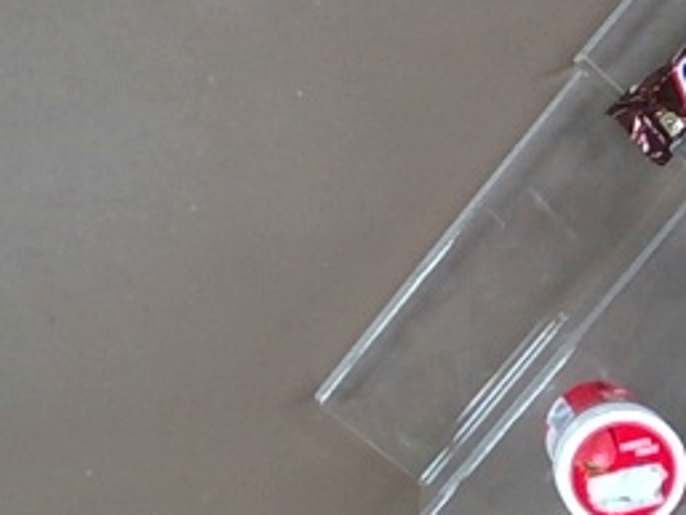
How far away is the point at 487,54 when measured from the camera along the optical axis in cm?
59.1

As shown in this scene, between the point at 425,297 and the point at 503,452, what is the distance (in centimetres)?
9.7

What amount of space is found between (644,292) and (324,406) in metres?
0.193

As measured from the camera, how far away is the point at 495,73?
1.939ft

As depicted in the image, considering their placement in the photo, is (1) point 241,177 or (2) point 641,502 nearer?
(2) point 641,502

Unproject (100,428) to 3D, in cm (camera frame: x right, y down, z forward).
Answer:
(-13.8, 9.9, 62.4)

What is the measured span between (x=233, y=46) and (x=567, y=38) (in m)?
0.181

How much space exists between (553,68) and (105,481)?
0.347 m

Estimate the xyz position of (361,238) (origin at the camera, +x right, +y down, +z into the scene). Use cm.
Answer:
(1.1, -1.0, 60.4)

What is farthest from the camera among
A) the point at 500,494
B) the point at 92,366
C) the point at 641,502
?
the point at 92,366

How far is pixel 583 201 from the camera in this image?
0.588 meters

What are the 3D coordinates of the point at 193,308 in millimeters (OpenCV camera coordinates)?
(-83, 29, 615)

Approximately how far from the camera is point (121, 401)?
0.622 meters

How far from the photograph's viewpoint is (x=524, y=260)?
593 mm

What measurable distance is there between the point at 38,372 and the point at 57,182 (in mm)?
107

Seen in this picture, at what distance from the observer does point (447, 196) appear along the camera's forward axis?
0.598 metres

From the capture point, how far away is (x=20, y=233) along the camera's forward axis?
2.044ft

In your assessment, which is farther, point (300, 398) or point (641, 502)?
point (300, 398)

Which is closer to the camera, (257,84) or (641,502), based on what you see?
(641,502)

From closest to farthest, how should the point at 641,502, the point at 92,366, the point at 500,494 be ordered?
the point at 641,502, the point at 500,494, the point at 92,366

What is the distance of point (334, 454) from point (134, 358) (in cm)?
12.6

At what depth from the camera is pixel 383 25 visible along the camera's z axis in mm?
595

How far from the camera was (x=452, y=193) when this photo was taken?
59.7 centimetres
